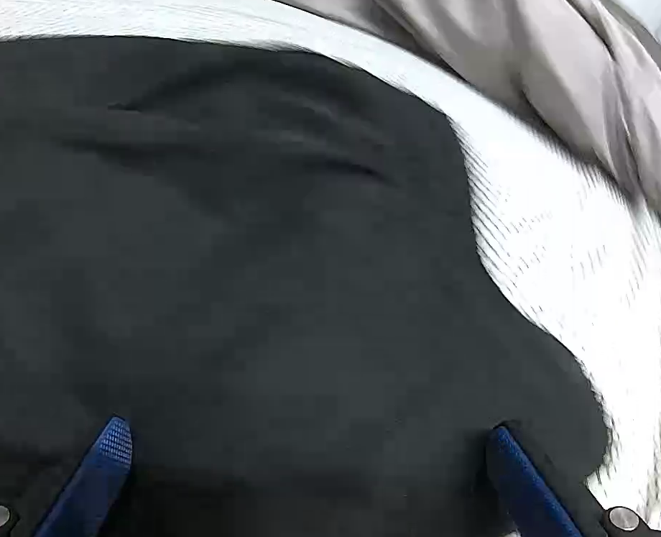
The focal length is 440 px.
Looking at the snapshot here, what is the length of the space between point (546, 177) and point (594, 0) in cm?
27.0

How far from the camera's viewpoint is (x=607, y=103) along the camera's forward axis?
422mm

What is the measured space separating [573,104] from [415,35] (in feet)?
0.66

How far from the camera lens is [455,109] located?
0.42 meters

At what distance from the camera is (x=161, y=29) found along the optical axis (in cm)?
33.3

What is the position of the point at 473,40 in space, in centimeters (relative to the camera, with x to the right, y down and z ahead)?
(16.7, -26.4, 45.1)

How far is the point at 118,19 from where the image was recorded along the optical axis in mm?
326

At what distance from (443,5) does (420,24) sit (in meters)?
0.04

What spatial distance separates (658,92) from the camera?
0.40m

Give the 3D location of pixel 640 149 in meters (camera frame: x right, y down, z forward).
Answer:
(0.367, -0.147, 0.421)

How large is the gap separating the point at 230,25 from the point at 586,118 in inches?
15.73

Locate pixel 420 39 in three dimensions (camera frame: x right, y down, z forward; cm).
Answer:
(11.0, -27.3, 47.7)

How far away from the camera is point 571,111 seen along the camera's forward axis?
444mm

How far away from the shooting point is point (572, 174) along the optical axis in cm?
43.9

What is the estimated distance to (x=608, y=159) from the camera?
0.46 m

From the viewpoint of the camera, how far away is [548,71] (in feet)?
1.41
